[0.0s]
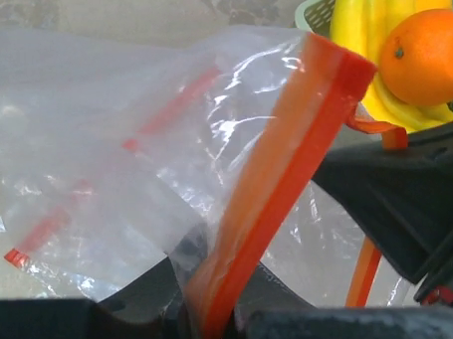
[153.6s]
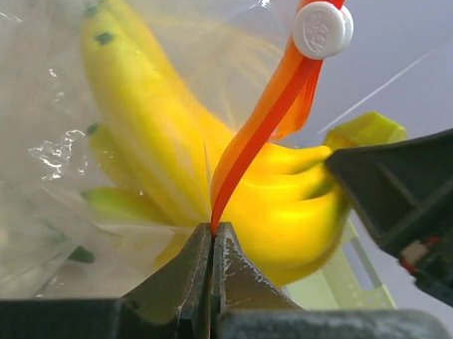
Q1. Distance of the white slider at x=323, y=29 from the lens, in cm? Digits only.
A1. 10.6

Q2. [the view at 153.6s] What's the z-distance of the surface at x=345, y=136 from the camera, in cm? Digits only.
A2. 24.4

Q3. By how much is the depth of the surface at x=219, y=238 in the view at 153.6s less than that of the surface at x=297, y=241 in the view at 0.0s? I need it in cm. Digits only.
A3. 23.8

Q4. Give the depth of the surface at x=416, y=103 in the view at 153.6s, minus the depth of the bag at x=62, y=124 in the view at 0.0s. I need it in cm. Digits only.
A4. 49.5

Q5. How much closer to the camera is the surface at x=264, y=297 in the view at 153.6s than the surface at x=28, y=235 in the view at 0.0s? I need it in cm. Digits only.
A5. 21.9

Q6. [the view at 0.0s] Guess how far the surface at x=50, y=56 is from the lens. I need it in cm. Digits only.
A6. 33.3

